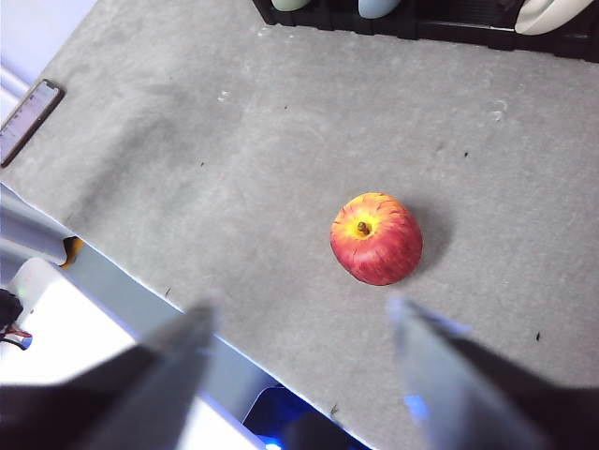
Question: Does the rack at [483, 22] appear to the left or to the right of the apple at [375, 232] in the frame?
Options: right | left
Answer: right

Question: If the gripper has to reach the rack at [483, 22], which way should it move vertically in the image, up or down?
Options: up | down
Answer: up

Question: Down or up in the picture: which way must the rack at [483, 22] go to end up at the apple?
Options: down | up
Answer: down

